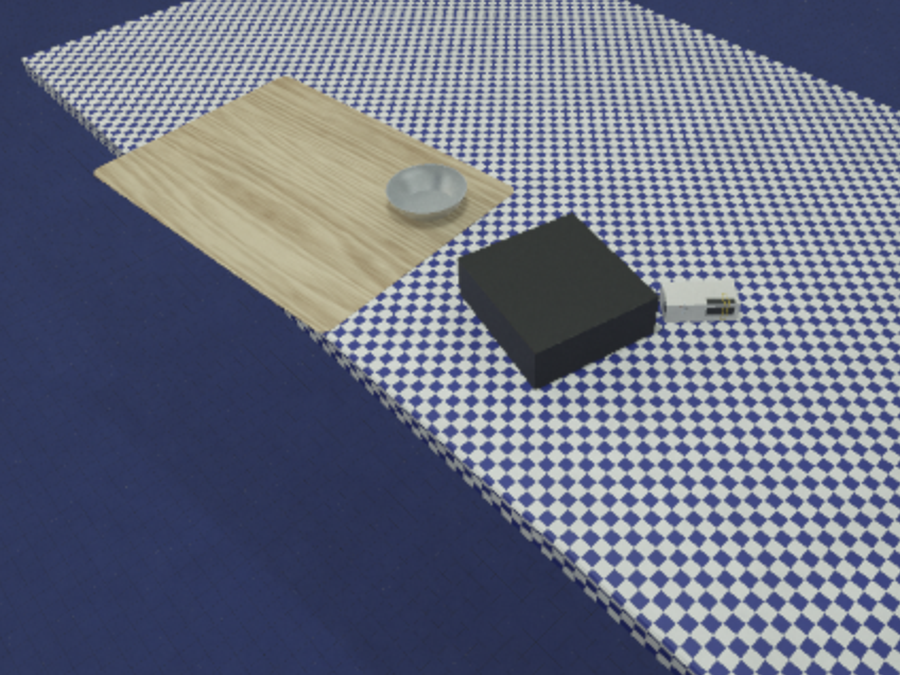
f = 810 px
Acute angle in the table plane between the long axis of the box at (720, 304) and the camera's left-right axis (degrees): 1
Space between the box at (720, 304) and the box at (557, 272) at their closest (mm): 16
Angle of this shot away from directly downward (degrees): 43
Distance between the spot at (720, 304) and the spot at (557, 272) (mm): 147
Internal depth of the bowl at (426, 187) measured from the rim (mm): 23
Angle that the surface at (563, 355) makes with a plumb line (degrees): 0
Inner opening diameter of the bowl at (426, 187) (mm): 80
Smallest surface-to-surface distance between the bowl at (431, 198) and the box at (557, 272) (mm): 89
